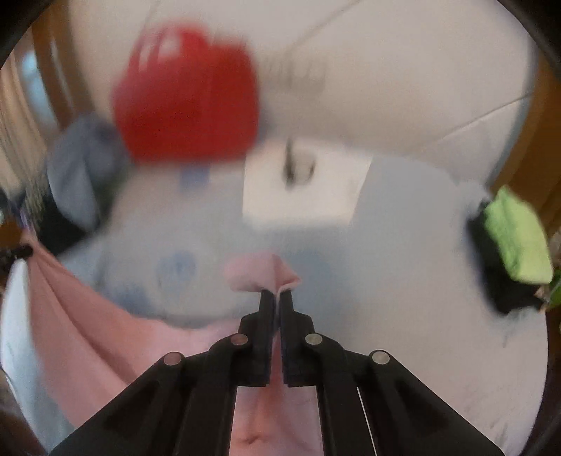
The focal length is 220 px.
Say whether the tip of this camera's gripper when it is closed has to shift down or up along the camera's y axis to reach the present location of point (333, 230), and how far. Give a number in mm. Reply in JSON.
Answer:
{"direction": "up", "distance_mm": 51}

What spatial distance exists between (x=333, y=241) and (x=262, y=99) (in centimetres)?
46.5

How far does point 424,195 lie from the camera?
322mm

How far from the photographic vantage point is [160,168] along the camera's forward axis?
40.5cm

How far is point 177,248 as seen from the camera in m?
0.284

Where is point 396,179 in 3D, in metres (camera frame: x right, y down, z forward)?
(0.222, -0.116, 0.346)

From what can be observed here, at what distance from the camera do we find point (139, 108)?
28.2 centimetres

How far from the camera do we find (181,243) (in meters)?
0.288

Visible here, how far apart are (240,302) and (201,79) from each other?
1.060 ft

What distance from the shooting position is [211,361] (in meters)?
0.065

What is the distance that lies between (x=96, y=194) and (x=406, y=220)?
575 millimetres

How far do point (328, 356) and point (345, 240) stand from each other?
0.736ft

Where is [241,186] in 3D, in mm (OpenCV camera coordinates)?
(-60, -90, 345)

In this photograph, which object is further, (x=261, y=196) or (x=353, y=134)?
(x=353, y=134)

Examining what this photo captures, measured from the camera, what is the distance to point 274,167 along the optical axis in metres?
0.361

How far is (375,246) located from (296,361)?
0.775 ft

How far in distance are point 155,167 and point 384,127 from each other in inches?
23.43

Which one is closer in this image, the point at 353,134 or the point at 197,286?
the point at 197,286

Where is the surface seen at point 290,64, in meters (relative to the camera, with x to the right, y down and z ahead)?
(0.031, -0.437, 0.402)

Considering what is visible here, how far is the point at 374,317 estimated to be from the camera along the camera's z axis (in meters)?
0.217

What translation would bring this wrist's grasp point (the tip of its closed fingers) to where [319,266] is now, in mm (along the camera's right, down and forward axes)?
(50, -6, 129)

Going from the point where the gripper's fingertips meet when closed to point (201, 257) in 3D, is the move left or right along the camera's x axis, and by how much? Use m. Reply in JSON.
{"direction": "left", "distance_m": 0.103}

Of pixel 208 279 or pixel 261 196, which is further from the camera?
pixel 261 196

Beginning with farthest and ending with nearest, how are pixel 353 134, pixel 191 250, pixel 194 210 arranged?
pixel 353 134
pixel 194 210
pixel 191 250

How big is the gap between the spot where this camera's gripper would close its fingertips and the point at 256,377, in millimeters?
63

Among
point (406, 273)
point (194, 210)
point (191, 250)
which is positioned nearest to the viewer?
point (406, 273)

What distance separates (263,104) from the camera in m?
0.512
